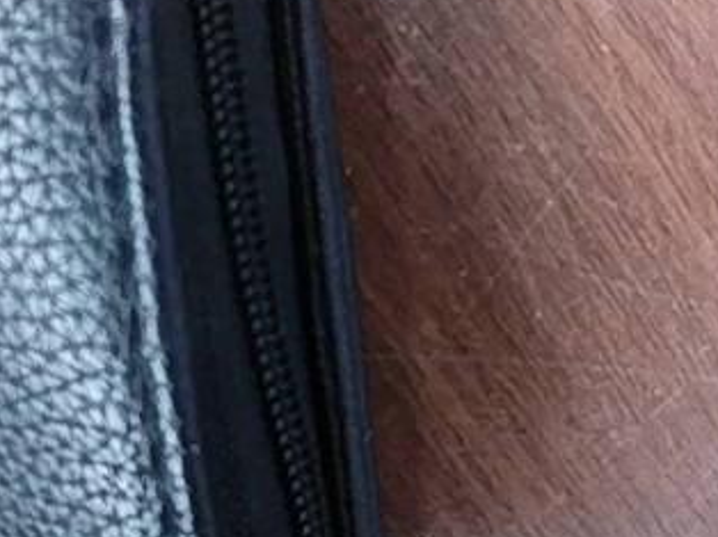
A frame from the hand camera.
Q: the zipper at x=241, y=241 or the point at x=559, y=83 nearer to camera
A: the zipper at x=241, y=241
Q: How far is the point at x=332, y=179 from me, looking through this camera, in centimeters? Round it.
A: around 9 centimeters
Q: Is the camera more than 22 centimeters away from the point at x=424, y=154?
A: no
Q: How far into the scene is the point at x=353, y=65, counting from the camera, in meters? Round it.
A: around 0.09 meters
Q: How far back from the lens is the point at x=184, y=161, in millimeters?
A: around 62 millimeters
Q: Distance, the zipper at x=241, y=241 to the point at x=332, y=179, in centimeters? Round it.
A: around 2 centimeters
